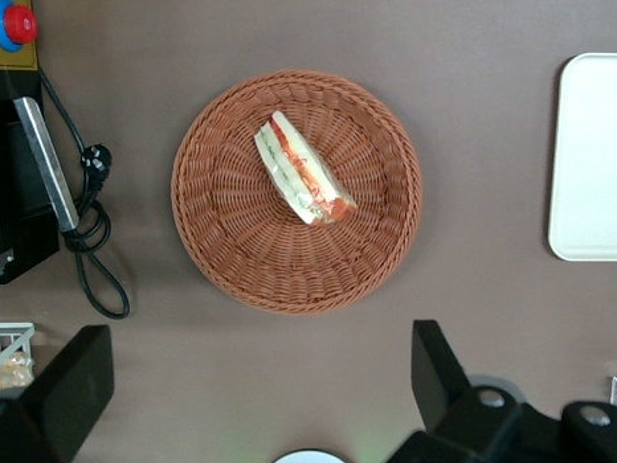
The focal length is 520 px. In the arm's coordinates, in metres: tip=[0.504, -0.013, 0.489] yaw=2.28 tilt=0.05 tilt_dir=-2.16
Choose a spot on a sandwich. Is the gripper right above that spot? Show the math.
Sandwich: pixel (303, 171)
Spot straight below the gripper: (321, 160)
Gap right in the picture ≈ -0.018 m
Gap up in the picture ≈ -0.011 m
Picture right, in the arm's axes = (cos(yaw), sin(yaw)) = (cos(2.28), sin(2.28)) = (-0.651, 0.759)
Picture up, in the arm's axes = (-sin(yaw), cos(yaw)) = (-0.759, -0.651)
Move = gap right * picture right + gap up * picture up = -0.018 * (-0.651, 0.759) + (-0.011) * (-0.759, -0.651) = (0.020, -0.007) m
Goal = tip + move = (0.504, -0.013) + (0.020, -0.007) = (0.524, -0.020) m
Distance to move = sqrt(0.020^2 + (-0.007)^2) = 0.021 m
Lined up (within 0.02 m)? 0.021 >= 0.02, so no
